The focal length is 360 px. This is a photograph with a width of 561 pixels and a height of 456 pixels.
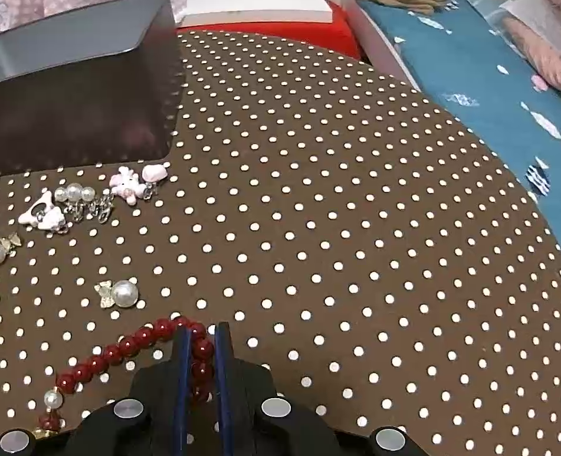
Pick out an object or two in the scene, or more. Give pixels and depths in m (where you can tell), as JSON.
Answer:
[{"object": "bed", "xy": [560, 166]}, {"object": "red bead bracelet", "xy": [118, 351]}, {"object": "dark box", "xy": [65, 118], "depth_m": 0.163}]

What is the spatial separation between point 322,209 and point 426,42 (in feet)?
3.414

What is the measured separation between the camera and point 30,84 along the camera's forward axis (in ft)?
0.460

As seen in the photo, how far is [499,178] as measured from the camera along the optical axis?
200 mm

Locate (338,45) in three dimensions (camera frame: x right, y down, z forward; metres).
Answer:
(0.232, -0.640, 1.176)

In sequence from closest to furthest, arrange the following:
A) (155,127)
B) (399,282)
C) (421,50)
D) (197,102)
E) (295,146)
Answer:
(399,282)
(155,127)
(295,146)
(197,102)
(421,50)

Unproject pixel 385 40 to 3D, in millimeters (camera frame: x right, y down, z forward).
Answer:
(347, -564, 985)

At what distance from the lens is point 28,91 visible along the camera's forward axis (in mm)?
143

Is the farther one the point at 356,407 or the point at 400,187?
the point at 400,187

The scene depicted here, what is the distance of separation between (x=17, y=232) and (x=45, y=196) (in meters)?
0.026

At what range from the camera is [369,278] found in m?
0.157

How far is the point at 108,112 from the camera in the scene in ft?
0.540

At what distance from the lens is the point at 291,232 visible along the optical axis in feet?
0.557

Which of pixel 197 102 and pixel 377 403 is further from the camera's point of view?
pixel 197 102

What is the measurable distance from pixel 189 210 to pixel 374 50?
1.141m

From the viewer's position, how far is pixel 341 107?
22.8 cm

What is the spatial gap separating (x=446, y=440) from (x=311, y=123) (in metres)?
0.182

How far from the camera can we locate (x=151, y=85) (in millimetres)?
162
